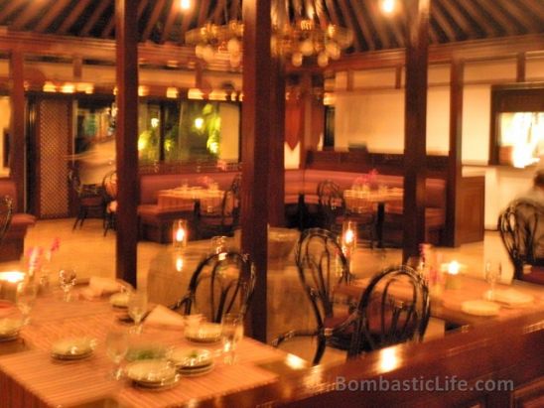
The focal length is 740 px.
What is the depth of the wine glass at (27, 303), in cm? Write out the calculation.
Edges: (27, 281), (25, 324)
Real size ≈ 19.4 cm
Apparent size = √((27 - 25)² + (324 - 281)²) = 43 px
Distance from the camera = focal length × real size / apparent size = 740 × 19.4 / 43 = 333.9 cm
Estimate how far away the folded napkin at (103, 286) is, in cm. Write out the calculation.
Edges: (80, 294), (122, 286)
Real size ≈ 22.6 cm
Apparent size = √((122 - 80)² + (294 - 286)²) = 43 px
Distance from the camera = focal length × real size / apparent size = 740 × 22.6 / 43 = 388.9 cm
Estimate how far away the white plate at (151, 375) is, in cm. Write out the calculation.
Edges: (124, 373), (178, 373)
Real size ≈ 17.8 cm
Apparent size = 178 - 124 = 54 px
Distance from the camera = focal length × real size / apparent size = 740 × 17.8 / 54 = 243.9 cm
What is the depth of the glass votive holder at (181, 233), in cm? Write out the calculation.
Edges: (180, 219), (179, 247)
Real size ≈ 21.3 cm
Apparent size = √((180 - 179)² + (247 - 219)²) = 28 px
Distance from the camera = focal length × real size / apparent size = 740 × 21.3 / 28 = 562.9 cm
